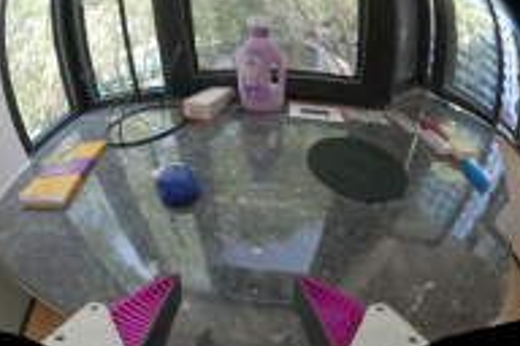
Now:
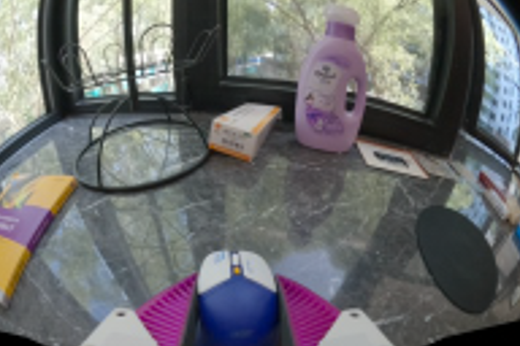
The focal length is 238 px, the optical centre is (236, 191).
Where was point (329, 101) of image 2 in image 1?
[255, 79]
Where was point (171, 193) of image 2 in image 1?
[163, 143]
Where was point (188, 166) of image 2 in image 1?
[171, 127]
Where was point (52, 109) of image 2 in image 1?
[75, 106]
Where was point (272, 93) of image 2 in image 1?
[228, 78]
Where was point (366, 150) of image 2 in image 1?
[295, 107]
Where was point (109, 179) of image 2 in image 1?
[126, 140]
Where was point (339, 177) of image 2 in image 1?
[263, 124]
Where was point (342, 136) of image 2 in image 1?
[270, 100]
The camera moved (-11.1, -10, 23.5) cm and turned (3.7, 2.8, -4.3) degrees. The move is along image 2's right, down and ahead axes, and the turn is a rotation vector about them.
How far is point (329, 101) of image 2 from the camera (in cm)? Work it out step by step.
Same point in image 1: (255, 79)
Lens distortion: too large to triangulate
Estimated depth ≈ 35.6 cm
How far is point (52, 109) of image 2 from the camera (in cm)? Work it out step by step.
Same point in image 1: (75, 106)
Lens distortion: too large to triangulate
Estimated depth ≈ 54.6 cm
